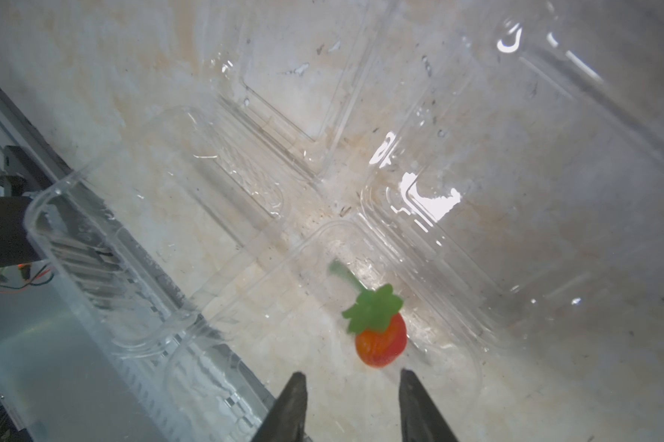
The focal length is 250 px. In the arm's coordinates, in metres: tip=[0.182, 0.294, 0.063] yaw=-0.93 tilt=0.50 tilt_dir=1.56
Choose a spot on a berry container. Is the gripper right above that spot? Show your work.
Berry container: pixel (303, 306)
Spot straight below the gripper: (392, 311)
Error right in the picture ≈ -0.059 m
Error up in the picture ≈ -0.009 m
Picture right, in the arm's axes = (cos(yaw), sin(yaw)) = (cos(-0.93), sin(-0.93)) = (0.598, -0.802)
Picture up, in the arm's axes = (-sin(yaw), cos(yaw)) = (0.802, 0.598)
Move = error right × picture right + error up × picture up = -0.059 × (0.598, -0.802) + (-0.009) × (0.802, 0.598) = (-0.042, 0.042) m
Target = tip + move = (0.182, 0.294) + (-0.042, 0.042) = (0.140, 0.336) m
Distance to move = √((-0.042)² + 0.042²) = 0.059 m
Lined up (within 0.02 m)? 0.059 ≥ 0.02, so no
